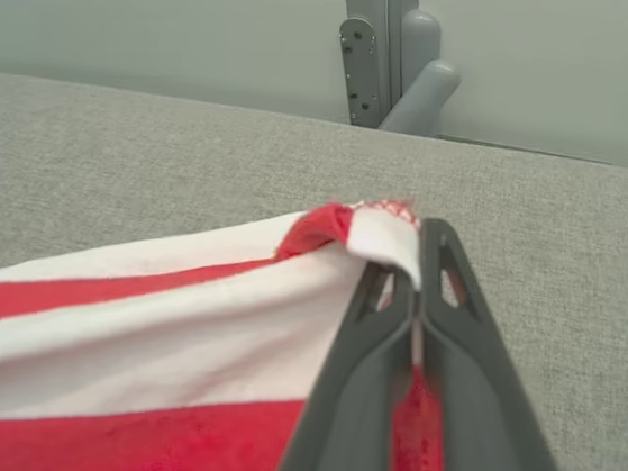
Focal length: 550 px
How far are the surface at <41, 90> and the surface at <576, 443> from each other? Answer in mm. Return JSON.
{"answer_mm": 306}

What distance separates the surface at <190, 133> from the surface at <426, 183>? Answer in mm. Return JSON.
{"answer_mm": 120}

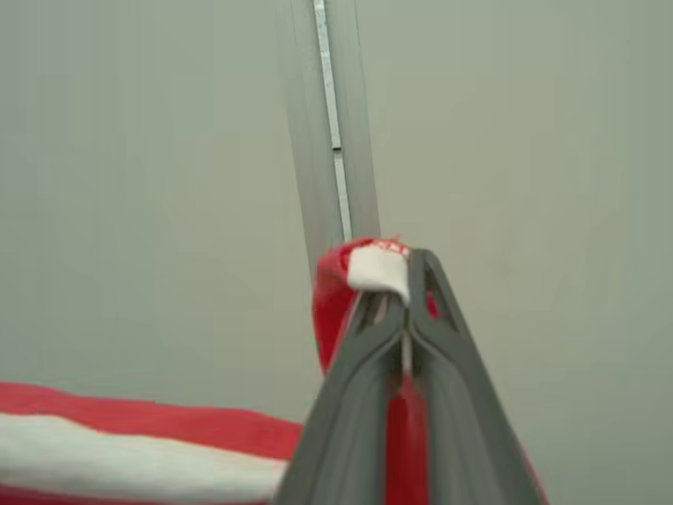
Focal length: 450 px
How far are the surface at <573, 179> and the surface at <196, 224> from each other? Answer in mm. Return JSON.
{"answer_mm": 387}

What distance separates the surface at <481, 43> from the surface at <659, 488>? Answer in mm. Return JSON.
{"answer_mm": 467}

